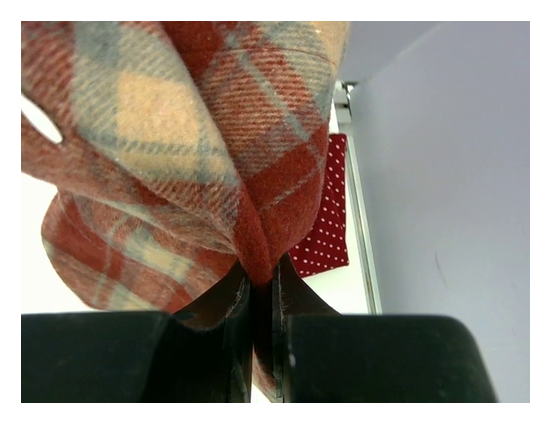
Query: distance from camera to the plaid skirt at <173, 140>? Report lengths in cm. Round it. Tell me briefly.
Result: 9 cm from the camera.
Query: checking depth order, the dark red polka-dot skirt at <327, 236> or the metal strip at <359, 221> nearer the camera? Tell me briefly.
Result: The dark red polka-dot skirt is nearer the lens.
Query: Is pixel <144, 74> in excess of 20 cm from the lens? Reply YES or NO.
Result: NO
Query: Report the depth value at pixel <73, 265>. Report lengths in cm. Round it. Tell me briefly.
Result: Roughly 18 cm from the viewpoint.
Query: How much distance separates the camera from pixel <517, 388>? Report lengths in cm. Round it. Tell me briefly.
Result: Maybe 31 cm.
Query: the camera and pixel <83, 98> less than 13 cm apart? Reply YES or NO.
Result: YES
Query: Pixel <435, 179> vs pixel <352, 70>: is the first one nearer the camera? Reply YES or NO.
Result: YES
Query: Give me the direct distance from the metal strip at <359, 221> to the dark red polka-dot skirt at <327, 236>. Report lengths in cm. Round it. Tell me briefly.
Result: About 9 cm.
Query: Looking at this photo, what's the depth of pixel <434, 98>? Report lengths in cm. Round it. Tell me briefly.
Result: It's 35 cm away.
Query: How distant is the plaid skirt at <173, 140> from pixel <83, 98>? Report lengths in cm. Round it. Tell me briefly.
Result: Around 3 cm.
